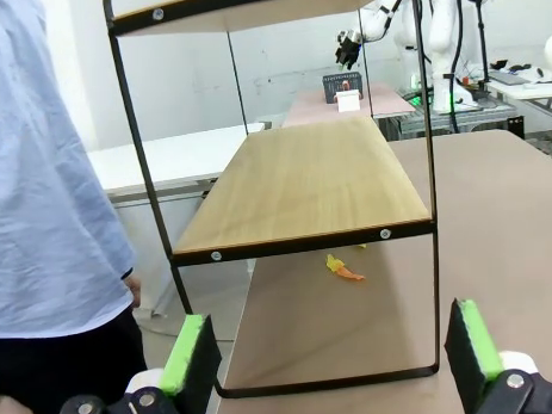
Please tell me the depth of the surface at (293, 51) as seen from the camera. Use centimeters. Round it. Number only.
327

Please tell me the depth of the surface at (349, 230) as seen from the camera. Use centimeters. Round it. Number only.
31

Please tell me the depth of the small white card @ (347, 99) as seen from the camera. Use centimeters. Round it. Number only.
200

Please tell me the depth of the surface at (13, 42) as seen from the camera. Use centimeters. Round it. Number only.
44

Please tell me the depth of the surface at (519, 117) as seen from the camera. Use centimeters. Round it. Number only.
180

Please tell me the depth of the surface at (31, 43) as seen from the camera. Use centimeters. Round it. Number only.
47

